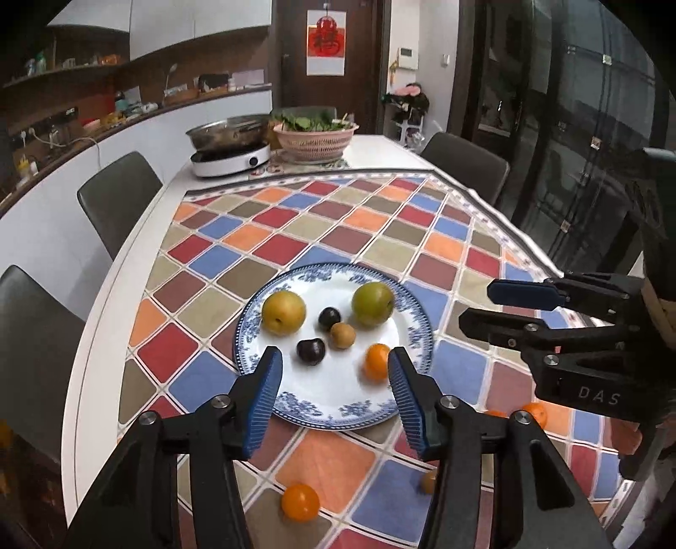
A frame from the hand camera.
Prompt: What's the depth of the blue-and-white plate at column 292, row 405 in this frame, in meters? Roughly is fine.
Response: 0.22

Prompt: Which one is farther, camera-wise: the green pear at column 373, row 299 or the orange at column 377, row 362?
Response: green pear

Prompt: Give me the depth of the small brown fruit at column 342, row 335. Answer in meters. Roughly is fine.
Response: 0.26

